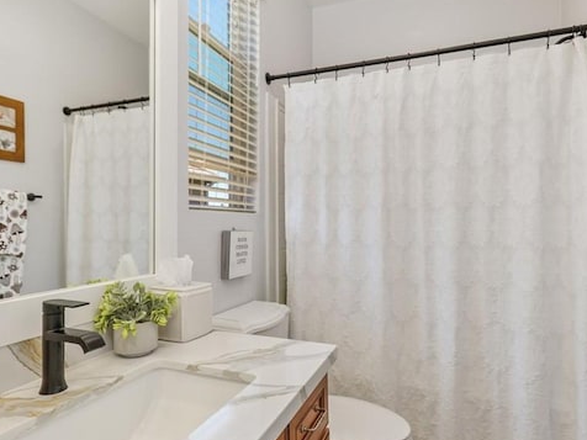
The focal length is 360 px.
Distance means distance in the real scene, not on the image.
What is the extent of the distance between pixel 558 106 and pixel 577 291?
2.48ft

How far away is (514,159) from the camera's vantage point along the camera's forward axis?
5.05ft

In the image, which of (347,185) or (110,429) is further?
(347,185)

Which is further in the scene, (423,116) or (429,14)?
(429,14)

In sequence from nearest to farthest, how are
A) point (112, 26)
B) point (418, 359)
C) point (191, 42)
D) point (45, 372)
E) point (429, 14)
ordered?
point (45, 372) < point (112, 26) < point (191, 42) < point (418, 359) < point (429, 14)

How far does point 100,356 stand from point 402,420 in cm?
111

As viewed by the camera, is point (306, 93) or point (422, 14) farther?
point (422, 14)

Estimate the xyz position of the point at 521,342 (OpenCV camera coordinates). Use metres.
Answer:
(0.96, 0.52, 1.50)

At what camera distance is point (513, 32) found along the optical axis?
2258 mm

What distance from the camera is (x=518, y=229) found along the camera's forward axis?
152 centimetres

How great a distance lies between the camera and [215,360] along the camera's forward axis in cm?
89

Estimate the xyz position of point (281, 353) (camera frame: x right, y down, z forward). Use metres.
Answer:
(-0.03, 0.35, 0.94)

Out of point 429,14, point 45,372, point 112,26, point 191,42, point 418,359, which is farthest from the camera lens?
point 429,14

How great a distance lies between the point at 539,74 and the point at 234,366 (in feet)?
5.42

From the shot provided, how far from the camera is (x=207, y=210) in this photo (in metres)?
1.44

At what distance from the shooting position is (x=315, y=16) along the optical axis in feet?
8.81

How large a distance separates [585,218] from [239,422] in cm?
151

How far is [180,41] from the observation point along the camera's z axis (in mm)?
1262

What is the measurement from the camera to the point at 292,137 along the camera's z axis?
1.90m

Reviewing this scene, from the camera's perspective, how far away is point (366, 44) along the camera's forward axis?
8.39 feet

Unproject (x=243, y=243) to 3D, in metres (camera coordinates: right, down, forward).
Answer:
(-0.23, 0.11, 1.64)

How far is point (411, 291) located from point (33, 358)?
1446 mm

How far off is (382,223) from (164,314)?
1.11 metres
